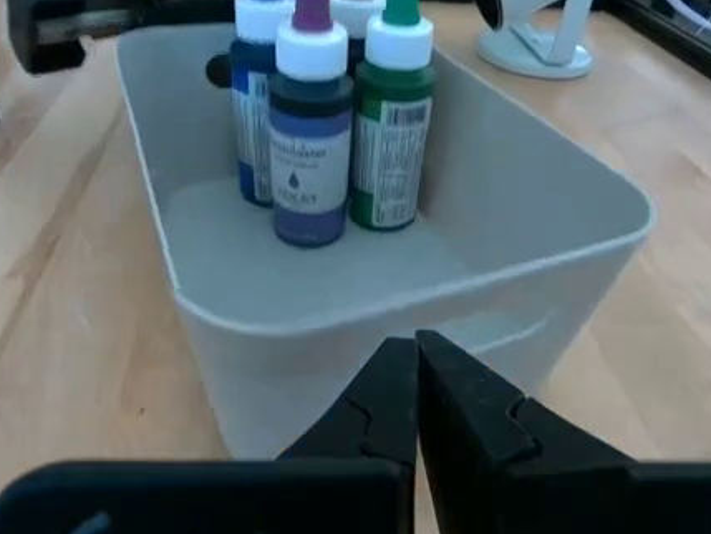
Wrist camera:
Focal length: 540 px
Is pixel (604, 188) or pixel (667, 55) the nearer one? Reply in plain English. -> Pretty sure it's pixel (604, 188).
distance camera pixel (254, 373)
Reply in plain English. -> Around 0.124 m.
Work out how far pixel (648, 100) is from the camera's viewpoint. Reply in plain English. -> Pixel (648, 100) sits about 0.432 m away.
